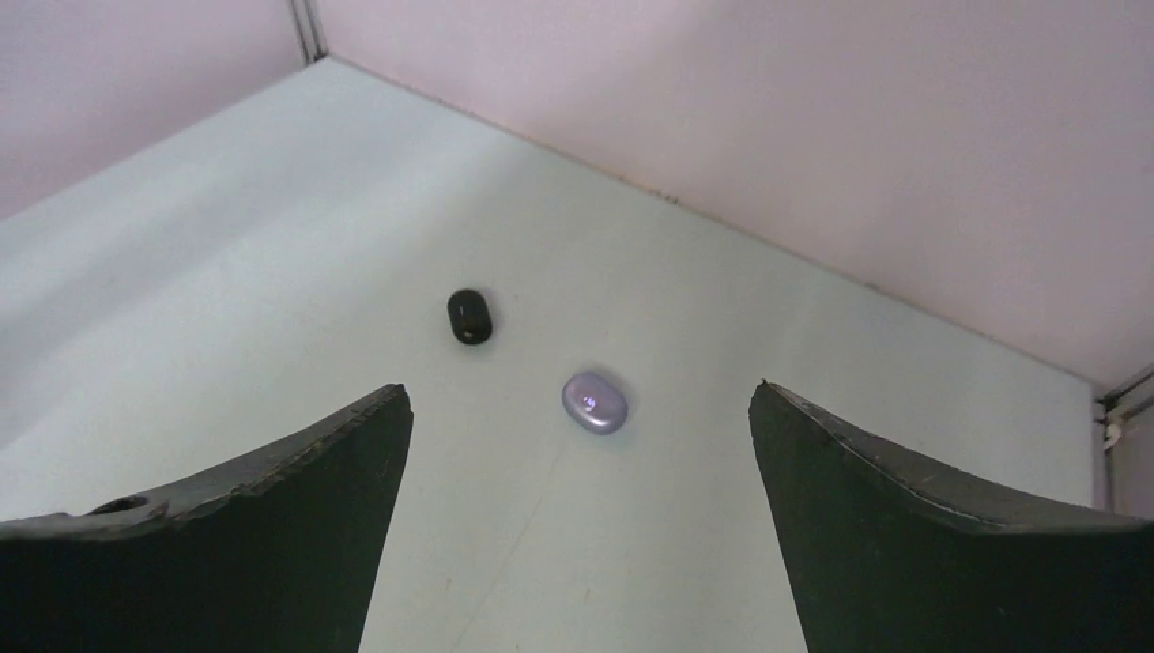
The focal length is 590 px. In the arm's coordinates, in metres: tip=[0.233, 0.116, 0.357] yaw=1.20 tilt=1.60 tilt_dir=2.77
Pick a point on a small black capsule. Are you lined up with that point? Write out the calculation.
Small black capsule: pixel (470, 320)
Spot straight below the gripper: below the image
Offset right in the image: about -0.082 m
Offset up in the image: about 0.297 m
Image right, in the arm's axes = (cos(yaw), sin(yaw)) = (cos(1.20), sin(1.20)) = (0.362, 0.932)
Image up, in the arm's axes = (-sin(yaw), cos(yaw)) = (-0.932, 0.362)
Move = offset right * image right + offset up * image up = -0.082 * (0.362, 0.932) + 0.297 * (-0.932, 0.362) = (-0.306, 0.031) m
Target = tip + move = (0.233, 0.116) + (-0.306, 0.031) = (-0.073, 0.147) m
Distance to move = sqrt((-0.306)^2 + 0.031^2) = 0.308 m
Lined up (within 0.02 m)? 0.308 >= 0.02, so no
